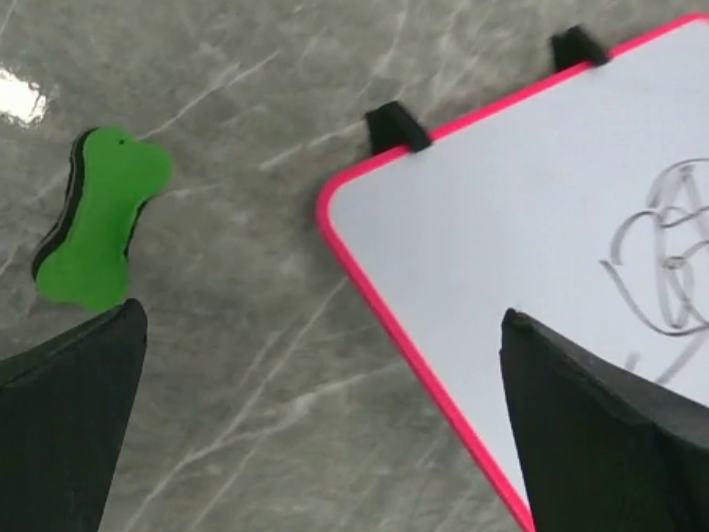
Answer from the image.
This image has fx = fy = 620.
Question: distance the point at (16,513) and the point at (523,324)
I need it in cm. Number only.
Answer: 10.0

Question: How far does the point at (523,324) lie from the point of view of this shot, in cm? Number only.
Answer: 13.4

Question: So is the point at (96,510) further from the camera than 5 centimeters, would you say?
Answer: Yes

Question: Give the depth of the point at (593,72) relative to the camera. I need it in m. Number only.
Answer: 0.375

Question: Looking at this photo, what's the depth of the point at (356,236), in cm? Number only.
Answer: 28.8

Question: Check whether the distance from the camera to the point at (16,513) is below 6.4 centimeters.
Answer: No

